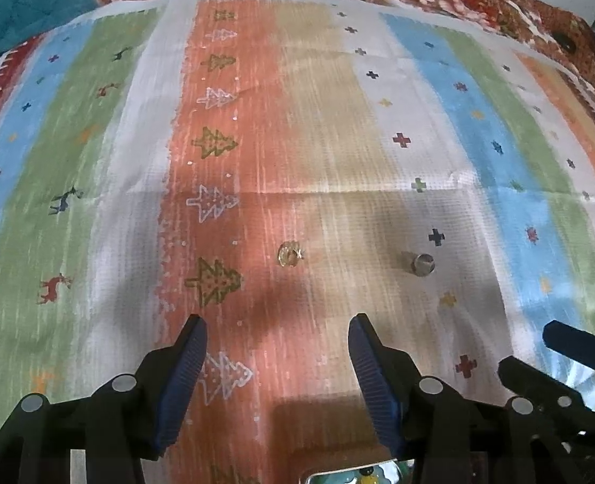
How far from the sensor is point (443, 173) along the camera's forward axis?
0.31m

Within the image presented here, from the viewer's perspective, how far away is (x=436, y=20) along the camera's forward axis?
1.662 ft

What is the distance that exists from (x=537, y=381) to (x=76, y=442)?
17.8cm

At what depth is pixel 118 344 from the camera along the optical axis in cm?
19.7

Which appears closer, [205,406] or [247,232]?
[205,406]

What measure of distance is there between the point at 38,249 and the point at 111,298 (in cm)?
9.5

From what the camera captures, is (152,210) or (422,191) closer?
(152,210)

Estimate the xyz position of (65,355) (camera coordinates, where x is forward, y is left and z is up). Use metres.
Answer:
(0.187, 0.170, -0.084)

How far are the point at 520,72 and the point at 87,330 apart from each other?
0.77 metres

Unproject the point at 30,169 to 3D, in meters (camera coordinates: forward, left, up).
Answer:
(0.253, 0.278, 0.077)

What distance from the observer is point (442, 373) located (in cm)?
22.2

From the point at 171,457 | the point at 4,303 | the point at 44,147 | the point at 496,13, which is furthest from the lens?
the point at 496,13

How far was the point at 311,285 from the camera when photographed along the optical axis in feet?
0.79

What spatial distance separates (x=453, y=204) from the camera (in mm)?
291

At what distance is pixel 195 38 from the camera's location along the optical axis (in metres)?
0.36

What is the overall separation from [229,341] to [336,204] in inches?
5.61

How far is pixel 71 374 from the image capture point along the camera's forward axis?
0.18m

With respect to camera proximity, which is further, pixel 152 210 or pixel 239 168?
pixel 239 168

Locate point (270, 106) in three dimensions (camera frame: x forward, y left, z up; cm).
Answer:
(31.9, 2.6, 14.0)

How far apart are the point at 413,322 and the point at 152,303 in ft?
0.64

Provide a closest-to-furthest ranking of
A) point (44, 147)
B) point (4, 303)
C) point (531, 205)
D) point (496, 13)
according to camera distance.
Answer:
point (4, 303), point (44, 147), point (531, 205), point (496, 13)

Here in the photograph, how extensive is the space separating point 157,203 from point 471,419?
256mm

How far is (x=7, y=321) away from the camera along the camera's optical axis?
0.615 ft
